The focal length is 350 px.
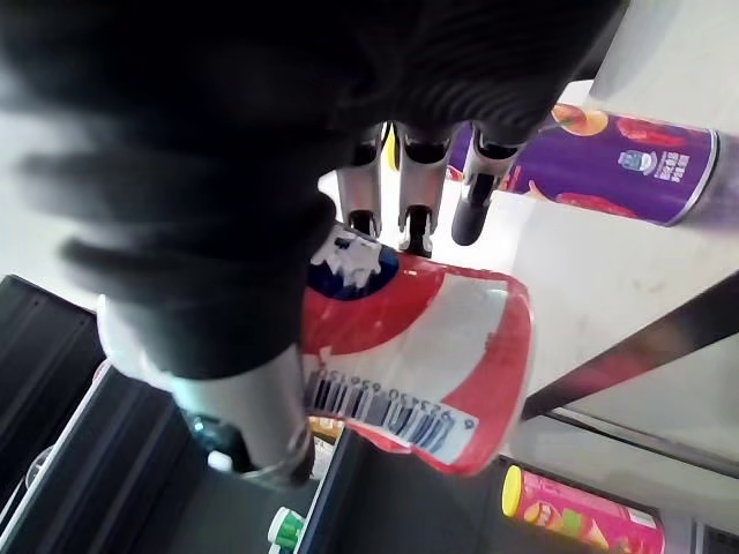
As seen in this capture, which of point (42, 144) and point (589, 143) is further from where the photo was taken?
point (589, 143)

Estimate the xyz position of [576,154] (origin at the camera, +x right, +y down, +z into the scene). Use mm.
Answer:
(138, -86, 221)

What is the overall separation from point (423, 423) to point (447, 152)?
3.85 inches

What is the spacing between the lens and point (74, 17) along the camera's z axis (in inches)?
1.39

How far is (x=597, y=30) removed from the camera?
6.1 cm

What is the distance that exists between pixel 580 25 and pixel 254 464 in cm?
10.6

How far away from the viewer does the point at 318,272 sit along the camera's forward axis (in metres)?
0.095

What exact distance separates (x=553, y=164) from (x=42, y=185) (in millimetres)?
255

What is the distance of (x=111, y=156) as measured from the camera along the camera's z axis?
0.143 ft

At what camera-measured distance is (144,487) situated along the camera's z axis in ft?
2.452

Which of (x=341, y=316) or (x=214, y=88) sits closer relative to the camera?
(x=214, y=88)

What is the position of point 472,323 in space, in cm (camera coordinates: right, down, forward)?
(3.0, 0.9, 9.4)

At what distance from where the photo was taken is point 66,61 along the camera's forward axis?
0.037 metres

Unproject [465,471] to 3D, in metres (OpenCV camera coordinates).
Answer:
(0.029, 0.050, 0.096)

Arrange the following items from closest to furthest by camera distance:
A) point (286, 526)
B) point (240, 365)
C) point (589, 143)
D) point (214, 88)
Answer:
point (214, 88) → point (240, 365) → point (589, 143) → point (286, 526)

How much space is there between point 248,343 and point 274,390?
14 millimetres

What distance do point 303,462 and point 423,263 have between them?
0.063 meters

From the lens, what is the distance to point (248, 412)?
7.1cm

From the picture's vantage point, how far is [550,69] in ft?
0.216

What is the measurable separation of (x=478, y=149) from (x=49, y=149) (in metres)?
0.125

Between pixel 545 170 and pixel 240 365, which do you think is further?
pixel 545 170

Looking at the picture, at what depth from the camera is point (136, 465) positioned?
736 millimetres

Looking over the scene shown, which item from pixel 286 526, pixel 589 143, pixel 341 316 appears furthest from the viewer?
pixel 286 526
